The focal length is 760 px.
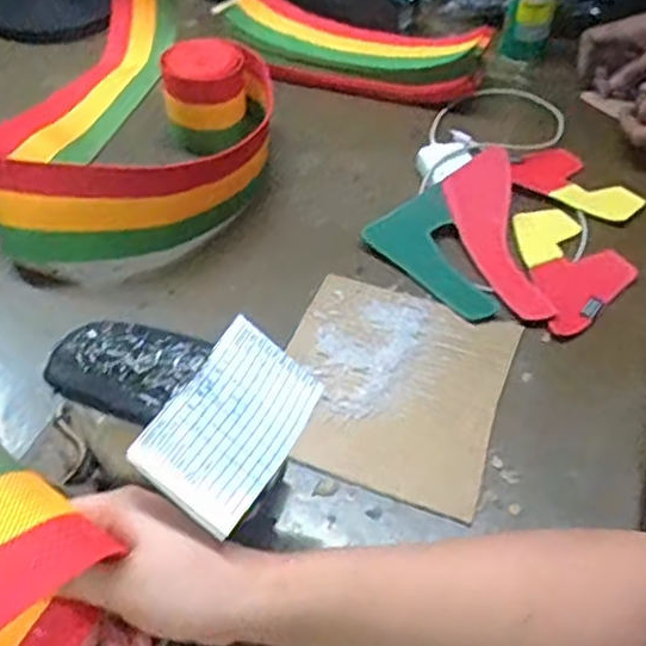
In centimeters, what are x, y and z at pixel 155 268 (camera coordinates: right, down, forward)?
(-13.3, -4.3, 60.2)

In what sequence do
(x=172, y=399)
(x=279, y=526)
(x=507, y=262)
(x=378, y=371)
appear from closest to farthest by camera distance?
(x=172, y=399) < (x=279, y=526) < (x=378, y=371) < (x=507, y=262)

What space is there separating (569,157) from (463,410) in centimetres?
32.9

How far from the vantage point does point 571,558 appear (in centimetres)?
36.8

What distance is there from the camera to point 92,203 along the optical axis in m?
0.587

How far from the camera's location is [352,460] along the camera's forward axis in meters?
0.498

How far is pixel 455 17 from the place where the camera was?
0.928 m

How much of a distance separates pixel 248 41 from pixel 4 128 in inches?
11.25

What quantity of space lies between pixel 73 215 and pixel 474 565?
1.321 feet

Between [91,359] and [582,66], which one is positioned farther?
[582,66]

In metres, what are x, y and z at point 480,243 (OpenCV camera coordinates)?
(0.133, -0.067, 0.638)

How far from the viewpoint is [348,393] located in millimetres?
535

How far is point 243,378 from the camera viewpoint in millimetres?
383

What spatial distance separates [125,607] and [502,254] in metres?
0.409

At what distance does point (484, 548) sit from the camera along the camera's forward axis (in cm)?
37.8

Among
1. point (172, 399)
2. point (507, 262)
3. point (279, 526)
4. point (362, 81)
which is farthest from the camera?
point (362, 81)

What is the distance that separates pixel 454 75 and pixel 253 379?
0.510m

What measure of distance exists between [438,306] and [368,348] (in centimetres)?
7.2

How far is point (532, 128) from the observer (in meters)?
0.808

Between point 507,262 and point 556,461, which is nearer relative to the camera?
point 556,461

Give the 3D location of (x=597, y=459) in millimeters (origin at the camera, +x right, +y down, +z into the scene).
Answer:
(177, 88, 492)

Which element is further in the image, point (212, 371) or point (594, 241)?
point (594, 241)

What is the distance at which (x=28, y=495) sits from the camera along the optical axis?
1.115ft
